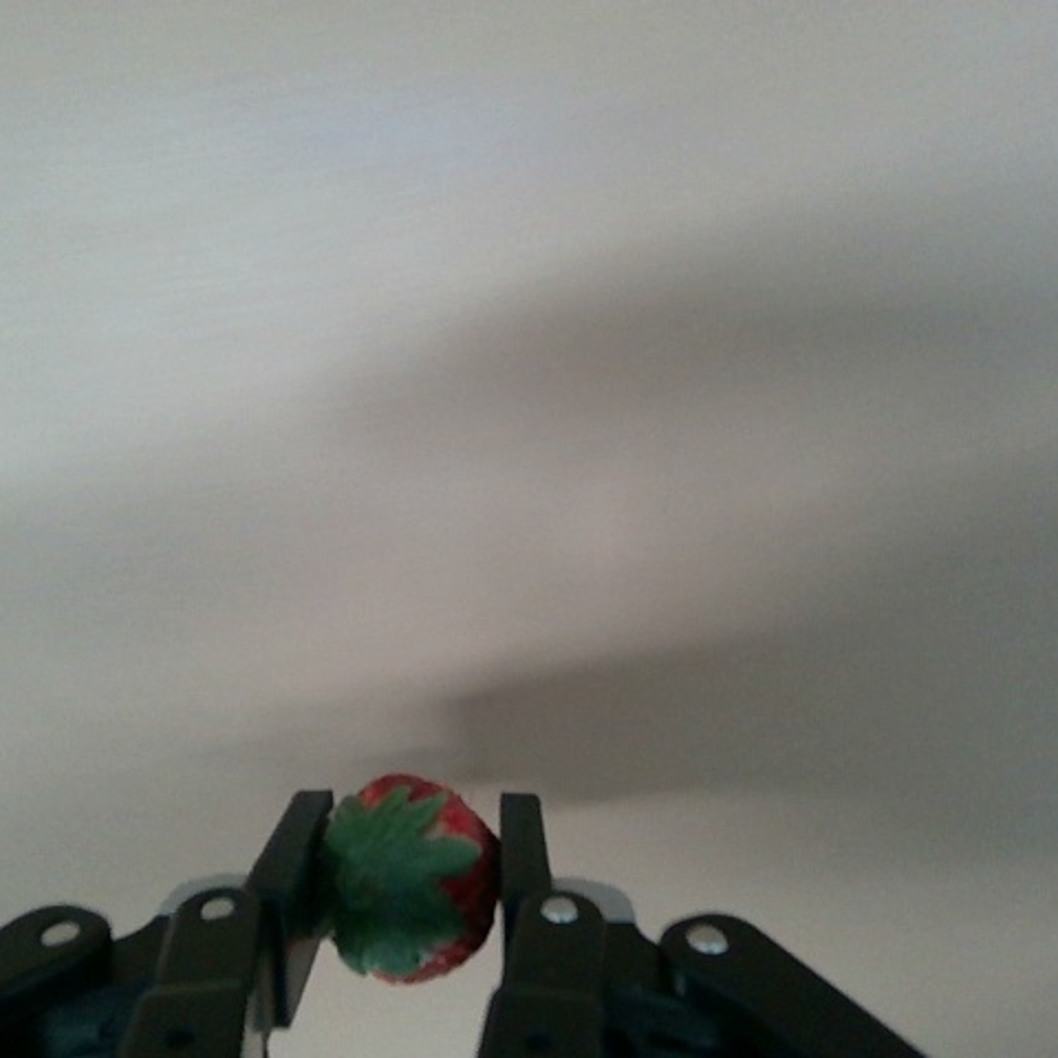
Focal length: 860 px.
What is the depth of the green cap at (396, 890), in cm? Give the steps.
True size ≈ 2.9 cm
Opposite edges: (388, 975), (407, 787)
Apparent size = √((407 - 388)² + (975 - 787)²) = 189 px
Depth = focal length × true size / apparent size = 860 × 2.9 / 189 = 13.2 cm
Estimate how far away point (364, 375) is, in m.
0.171
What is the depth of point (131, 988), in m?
0.108
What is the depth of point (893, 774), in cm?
18.4
